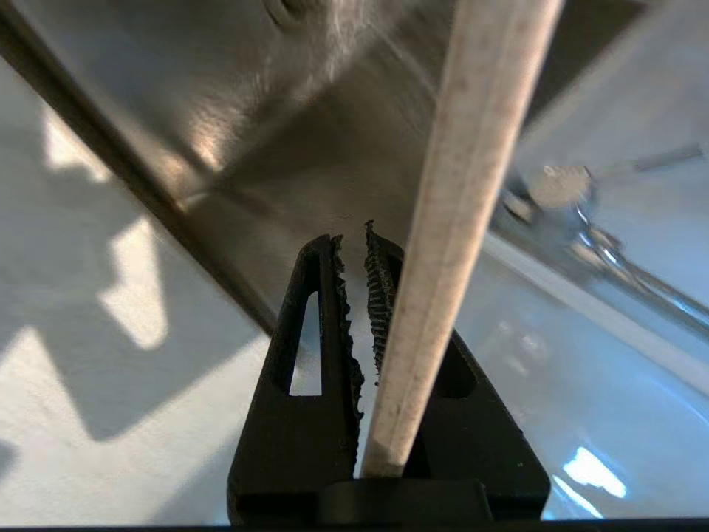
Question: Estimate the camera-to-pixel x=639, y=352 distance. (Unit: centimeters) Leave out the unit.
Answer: 44.8

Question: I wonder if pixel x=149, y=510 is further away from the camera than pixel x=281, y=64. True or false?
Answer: False.

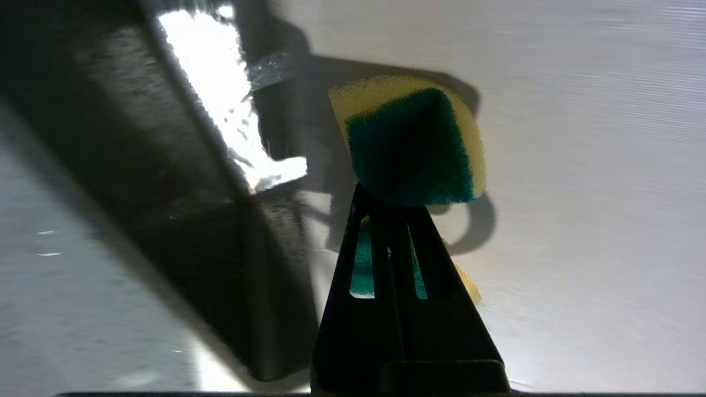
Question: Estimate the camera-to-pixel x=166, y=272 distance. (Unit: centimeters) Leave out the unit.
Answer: 17.1

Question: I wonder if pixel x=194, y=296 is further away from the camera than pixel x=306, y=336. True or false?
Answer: False.

